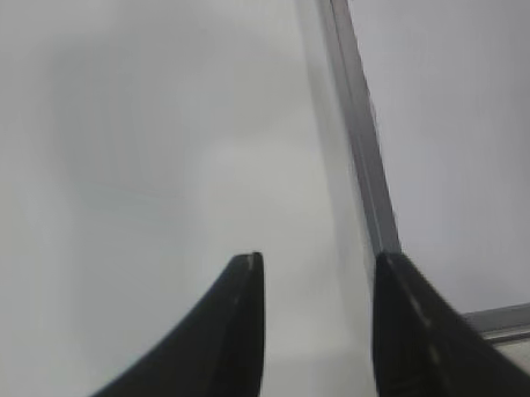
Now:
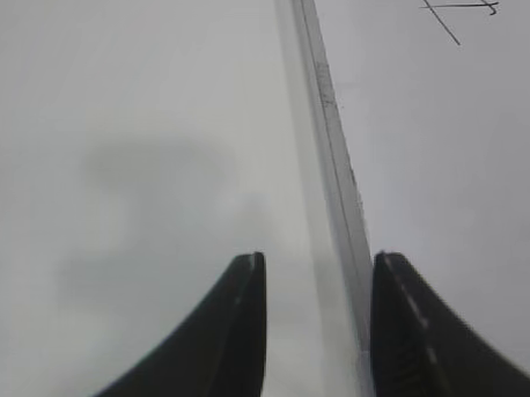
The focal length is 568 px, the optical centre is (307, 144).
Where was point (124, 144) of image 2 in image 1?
[116, 51]
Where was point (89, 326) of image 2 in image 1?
[111, 253]
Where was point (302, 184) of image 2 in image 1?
[312, 93]
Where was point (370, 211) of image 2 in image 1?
[385, 124]
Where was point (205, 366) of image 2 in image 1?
on the gripper
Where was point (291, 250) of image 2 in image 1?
[303, 168]
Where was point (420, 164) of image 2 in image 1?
[439, 68]
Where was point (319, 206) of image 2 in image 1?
[331, 118]
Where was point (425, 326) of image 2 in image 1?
on the gripper
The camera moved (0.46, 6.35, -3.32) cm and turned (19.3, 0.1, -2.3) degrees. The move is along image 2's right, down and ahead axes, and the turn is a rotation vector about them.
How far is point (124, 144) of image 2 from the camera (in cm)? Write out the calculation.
Match in image 1: (116, 51)
Lens distortion: small
Corrected for the turn = (116, 51) rotated by (-19.3, -0.1, 2.3) degrees = (115, 236)
Parallax in y = 236 − 144 = 92 px
Pixels from centre = 236 − 144 = 92 px
Depth = (focal length × move down − pixels from centre × move ahead) ÷ parallax = (568 × 6.35 − 92 × (-3.32)) ÷ 92 = (3606.8 − (-305.44)) ÷ 92 = 3912.24 ÷ 92 = 42.5 cm
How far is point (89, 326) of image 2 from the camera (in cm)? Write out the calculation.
Match in image 1: (111, 253)
Lens distortion: small
Corrected for the turn = (111, 253) rotated by (-19.3, -0.1, 2.3) degrees = (75, 464)
Parallax in y = 464 − 326 = 138 px
Pixels from centre = 464 − 144 = 320 px
Depth = (focal length × move down − pixels from centre × move ahead) ÷ parallax = (568 × 6.35 − 320 × (-3.32)) ÷ 138 = (3606.8 − (-1062.4)) ÷ 138 = 4669.2 ÷ 138 = 33.8 cm
